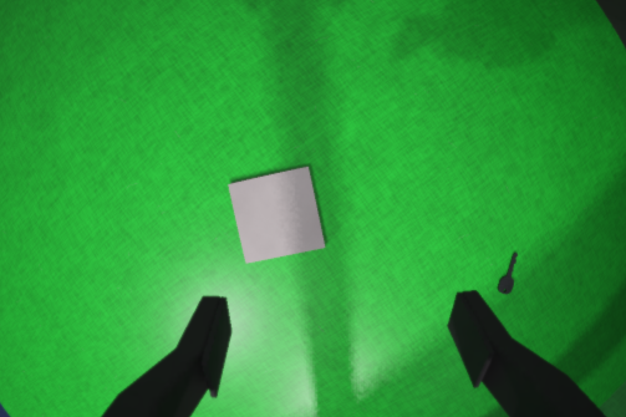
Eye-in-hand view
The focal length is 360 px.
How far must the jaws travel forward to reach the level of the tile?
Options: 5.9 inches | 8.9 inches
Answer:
8.9 inches
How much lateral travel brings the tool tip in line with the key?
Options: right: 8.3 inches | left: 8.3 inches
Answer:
right: 8.3 inches
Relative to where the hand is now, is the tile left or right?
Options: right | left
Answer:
left
